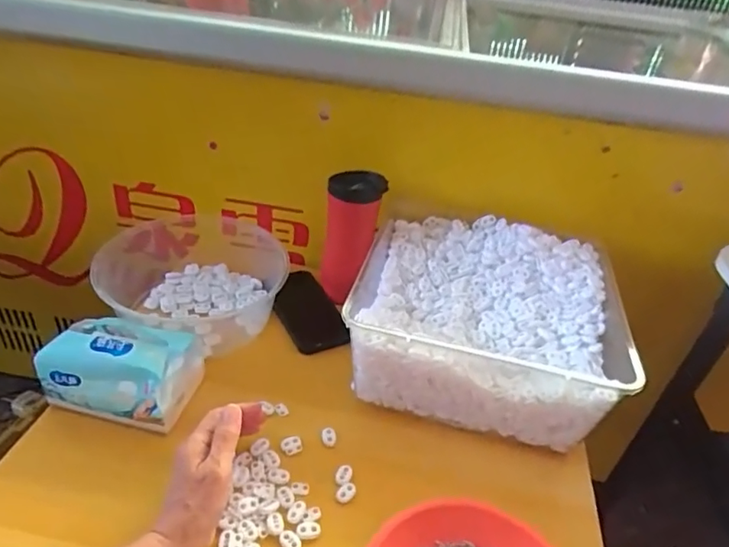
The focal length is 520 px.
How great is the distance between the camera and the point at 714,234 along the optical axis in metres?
0.737

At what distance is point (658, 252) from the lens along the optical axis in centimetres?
77.5

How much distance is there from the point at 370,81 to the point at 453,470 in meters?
0.474

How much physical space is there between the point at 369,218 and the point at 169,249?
383 millimetres

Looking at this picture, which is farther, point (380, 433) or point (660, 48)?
point (660, 48)

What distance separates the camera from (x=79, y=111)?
0.802 meters

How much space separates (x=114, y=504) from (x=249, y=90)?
1.763 ft

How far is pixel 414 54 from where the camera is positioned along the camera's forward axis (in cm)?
63.0

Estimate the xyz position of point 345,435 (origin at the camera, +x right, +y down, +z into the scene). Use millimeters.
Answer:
(-22, 181, 588)

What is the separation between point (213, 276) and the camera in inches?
29.97

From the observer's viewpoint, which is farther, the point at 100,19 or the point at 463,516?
the point at 100,19

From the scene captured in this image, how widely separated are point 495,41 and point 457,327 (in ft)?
4.564

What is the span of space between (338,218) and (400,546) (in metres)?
0.411

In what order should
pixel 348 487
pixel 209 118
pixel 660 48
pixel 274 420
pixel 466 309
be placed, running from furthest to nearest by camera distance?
1. pixel 660 48
2. pixel 209 118
3. pixel 466 309
4. pixel 274 420
5. pixel 348 487

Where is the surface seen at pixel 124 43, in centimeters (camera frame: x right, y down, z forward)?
(-33.8, -32.3, 73.8)

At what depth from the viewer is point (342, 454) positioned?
57.2 cm

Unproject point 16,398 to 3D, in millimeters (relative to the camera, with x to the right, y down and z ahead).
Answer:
(-781, 281, 1177)

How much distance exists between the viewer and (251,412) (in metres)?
0.530

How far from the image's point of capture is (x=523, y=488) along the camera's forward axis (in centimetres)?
54.6

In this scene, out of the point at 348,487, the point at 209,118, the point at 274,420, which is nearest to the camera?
the point at 348,487

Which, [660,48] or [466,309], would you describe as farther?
[660,48]

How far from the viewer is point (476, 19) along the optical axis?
5.055 feet

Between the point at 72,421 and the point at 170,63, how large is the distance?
0.464 metres
